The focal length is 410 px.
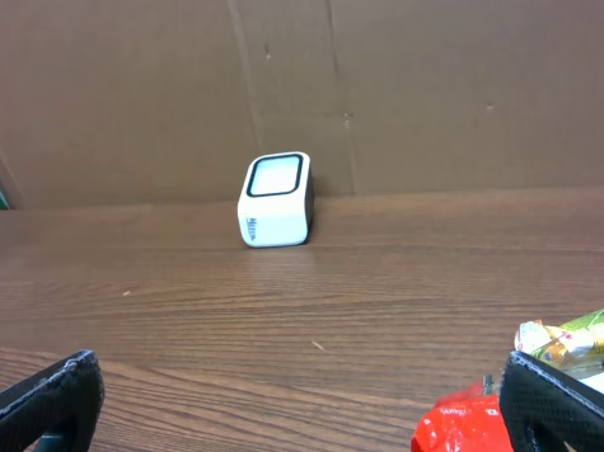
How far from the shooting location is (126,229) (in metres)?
0.687

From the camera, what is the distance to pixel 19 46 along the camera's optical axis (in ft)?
2.415

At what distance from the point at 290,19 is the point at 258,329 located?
1.368 ft

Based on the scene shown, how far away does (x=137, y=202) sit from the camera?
81.3cm

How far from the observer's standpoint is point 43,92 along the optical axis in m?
0.767

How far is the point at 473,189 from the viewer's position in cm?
58.3

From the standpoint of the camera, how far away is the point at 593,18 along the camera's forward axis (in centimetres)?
45.7

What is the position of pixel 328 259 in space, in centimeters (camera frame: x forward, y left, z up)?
(48.7, -3.1, -4.0)

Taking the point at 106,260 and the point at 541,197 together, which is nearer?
the point at 541,197

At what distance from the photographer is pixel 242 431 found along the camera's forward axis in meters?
0.298

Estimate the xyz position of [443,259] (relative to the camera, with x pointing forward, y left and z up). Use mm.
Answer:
(445, -152, -36)

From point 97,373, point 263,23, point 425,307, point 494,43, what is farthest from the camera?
point 263,23

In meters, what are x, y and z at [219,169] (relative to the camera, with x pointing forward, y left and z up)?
(0.711, 0.143, 0.098)

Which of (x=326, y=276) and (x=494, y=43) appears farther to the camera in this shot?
(x=494, y=43)

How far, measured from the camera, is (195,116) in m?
0.680

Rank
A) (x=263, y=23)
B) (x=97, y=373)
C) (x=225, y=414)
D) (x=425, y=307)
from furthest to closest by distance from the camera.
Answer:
(x=263, y=23) > (x=425, y=307) > (x=225, y=414) > (x=97, y=373)

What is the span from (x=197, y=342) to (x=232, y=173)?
14.71 inches

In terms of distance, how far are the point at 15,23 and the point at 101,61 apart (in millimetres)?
184

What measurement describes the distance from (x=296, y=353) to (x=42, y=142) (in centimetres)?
75.9

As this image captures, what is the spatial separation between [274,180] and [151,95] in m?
0.303

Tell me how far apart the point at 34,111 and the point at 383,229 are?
72.0 centimetres

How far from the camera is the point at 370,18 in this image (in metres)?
0.529

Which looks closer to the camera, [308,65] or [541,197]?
[541,197]
